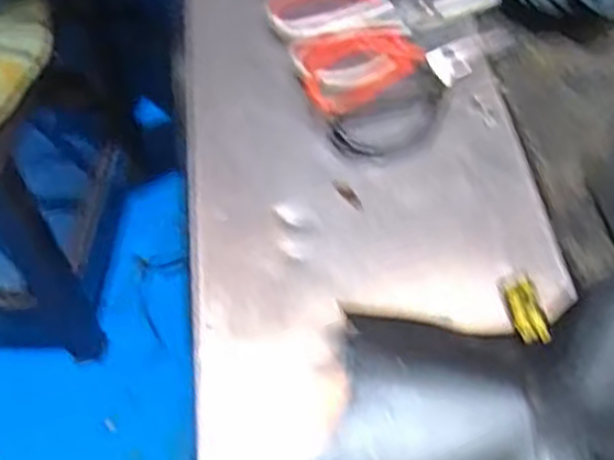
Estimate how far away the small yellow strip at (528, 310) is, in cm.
51.8
